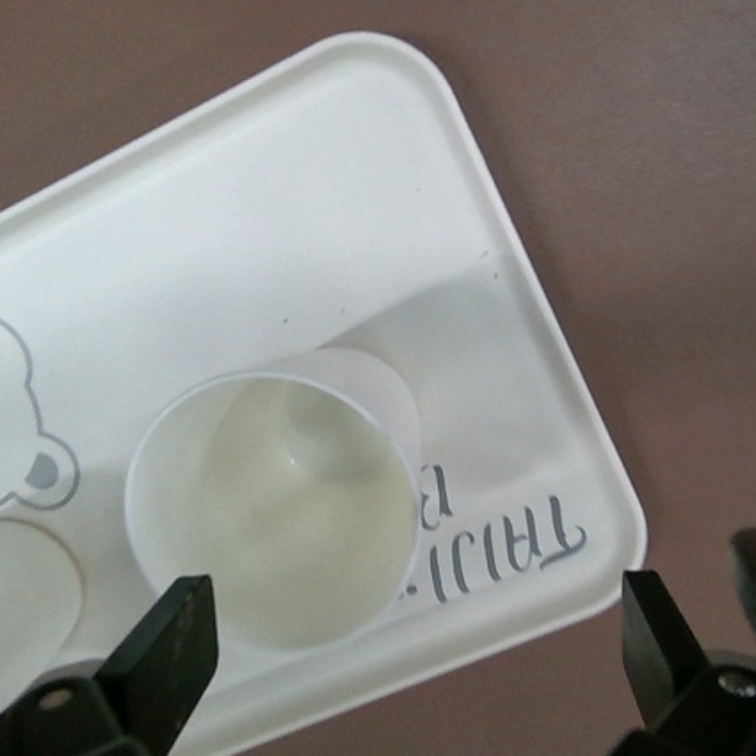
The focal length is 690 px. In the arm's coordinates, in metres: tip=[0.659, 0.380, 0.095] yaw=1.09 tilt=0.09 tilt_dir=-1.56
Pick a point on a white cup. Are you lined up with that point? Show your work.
White cup: pixel (271, 481)
Going straight down, the gripper lands at: (453, 450)
Offset right in the picture ≈ -0.062 m
Offset up in the picture ≈ -0.004 m
Picture right, in the arm's axes = (cos(yaw), sin(yaw)) = (cos(1.09), sin(1.09)) = (0.462, 0.887)
Picture up, in the arm's axes = (-sin(yaw), cos(yaw)) = (-0.887, 0.462)
Move = offset right * picture right + offset up * picture up = -0.062 * (0.462, 0.887) + (-0.004) * (-0.887, 0.462) = (-0.025, -0.057) m
Goal = tip + move = (0.659, 0.380) + (-0.025, -0.057) = (0.634, 0.323) m
Length of the move = sqrt((-0.025)^2 + (-0.057)^2) = 0.062 m
Lined up (within 0.02 m)? 0.062 >= 0.02, so no
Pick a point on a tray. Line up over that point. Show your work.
Tray: pixel (313, 209)
Going straight down, the gripper lands at: (453, 450)
Offset right in the picture ≈ -0.048 m
Offset up in the picture ≈ 0.089 m
Picture right, in the arm's axes = (cos(yaw), sin(yaw)) = (cos(1.09), sin(1.09)) = (0.462, 0.887)
Picture up, in the arm's axes = (-sin(yaw), cos(yaw)) = (-0.887, 0.462)
Move = offset right * picture right + offset up * picture up = -0.048 * (0.462, 0.887) + 0.089 * (-0.887, 0.462) = (-0.101, -0.001) m
Goal = tip + move = (0.659, 0.380) + (-0.101, -0.001) = (0.558, 0.379) m
Length of the move = sqrt((-0.101)^2 + (-0.001)^2) = 0.101 m
Lined up to begin with (within 0.02 m)? 0.101 >= 0.02, so no
